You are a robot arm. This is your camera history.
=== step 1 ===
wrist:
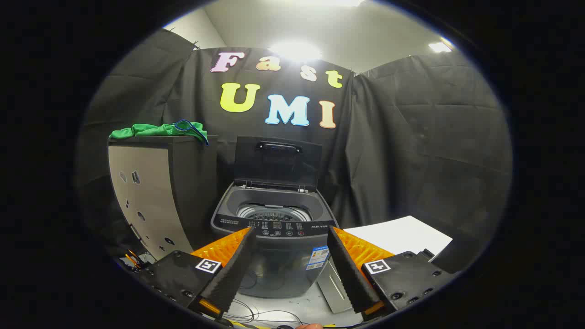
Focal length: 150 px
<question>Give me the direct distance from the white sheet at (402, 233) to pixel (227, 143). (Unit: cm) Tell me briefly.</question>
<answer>About 125.5 centimeters.</answer>
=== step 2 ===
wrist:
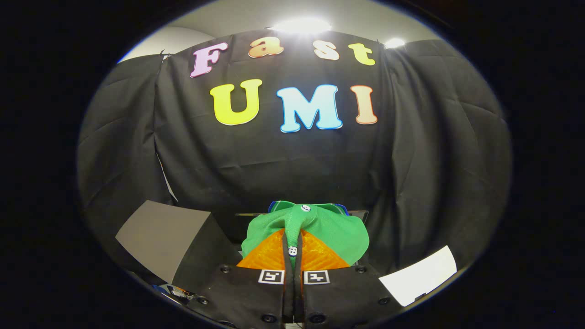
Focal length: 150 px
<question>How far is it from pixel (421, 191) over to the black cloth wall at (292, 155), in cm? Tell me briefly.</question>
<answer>About 80.7 centimeters, straight-line.</answer>
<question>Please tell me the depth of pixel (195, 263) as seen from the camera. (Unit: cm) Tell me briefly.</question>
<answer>About 22.3 centimeters from the camera.</answer>
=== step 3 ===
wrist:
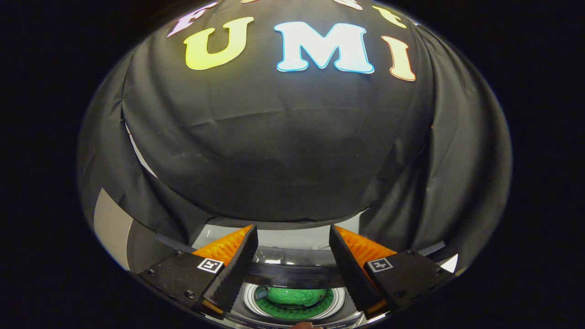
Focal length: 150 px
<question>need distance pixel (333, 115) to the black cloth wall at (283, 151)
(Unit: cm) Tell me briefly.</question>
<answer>Around 27.2 centimeters, point to point.</answer>
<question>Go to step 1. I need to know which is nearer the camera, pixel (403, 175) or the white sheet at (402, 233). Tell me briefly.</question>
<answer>It looks like the white sheet at (402, 233) is nearer.</answer>
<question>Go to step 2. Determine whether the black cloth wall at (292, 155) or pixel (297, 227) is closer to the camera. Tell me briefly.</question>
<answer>Should be pixel (297, 227).</answer>
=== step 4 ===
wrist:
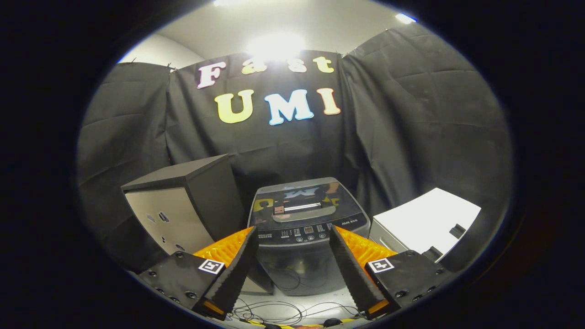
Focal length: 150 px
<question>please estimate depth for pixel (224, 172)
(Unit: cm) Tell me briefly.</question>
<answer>Pixel (224, 172) sits about 49.3 centimeters away.</answer>
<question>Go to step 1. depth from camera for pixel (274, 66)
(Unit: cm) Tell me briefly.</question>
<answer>104.0 centimeters.</answer>
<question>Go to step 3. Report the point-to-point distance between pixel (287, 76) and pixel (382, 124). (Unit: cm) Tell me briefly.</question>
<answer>It's about 46.6 centimeters.</answer>
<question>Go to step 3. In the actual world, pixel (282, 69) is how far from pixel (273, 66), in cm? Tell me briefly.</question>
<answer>Around 3.5 centimeters.</answer>
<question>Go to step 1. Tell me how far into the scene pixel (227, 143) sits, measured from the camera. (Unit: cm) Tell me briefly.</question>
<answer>Close to 103.4 centimeters.</answer>
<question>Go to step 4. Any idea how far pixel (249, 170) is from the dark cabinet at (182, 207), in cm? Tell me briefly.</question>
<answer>85.6 centimeters or so.</answer>
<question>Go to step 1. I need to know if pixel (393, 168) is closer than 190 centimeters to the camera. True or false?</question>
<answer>True</answer>
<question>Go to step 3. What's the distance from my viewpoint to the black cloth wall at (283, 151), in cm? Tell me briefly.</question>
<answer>Close to 64.6 centimeters.</answer>
